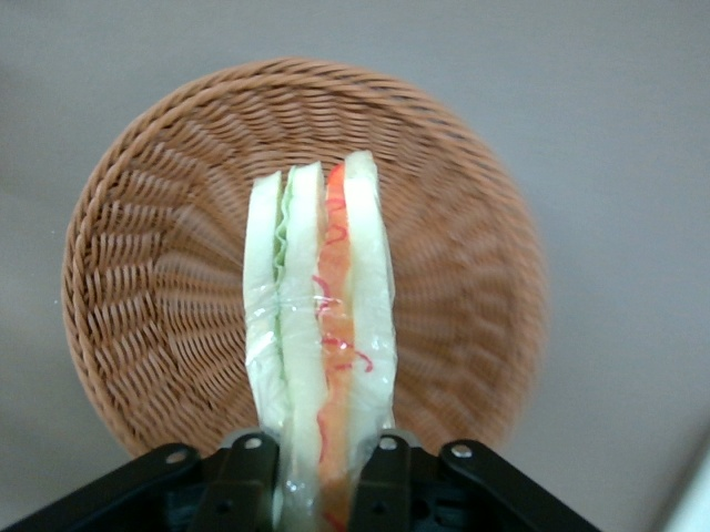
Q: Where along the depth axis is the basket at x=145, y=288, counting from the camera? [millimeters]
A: Somewhere near 303 millimeters.
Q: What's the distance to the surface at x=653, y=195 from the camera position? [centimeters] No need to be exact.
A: Maybe 29 centimeters.
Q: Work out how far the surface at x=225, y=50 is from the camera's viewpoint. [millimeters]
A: Roughly 289 millimeters.
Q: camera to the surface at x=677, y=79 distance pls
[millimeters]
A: Its depth is about 278 millimeters.
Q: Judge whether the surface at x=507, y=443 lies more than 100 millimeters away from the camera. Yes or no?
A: Yes
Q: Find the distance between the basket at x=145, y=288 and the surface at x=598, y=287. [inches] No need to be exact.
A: My estimate is 13 inches.
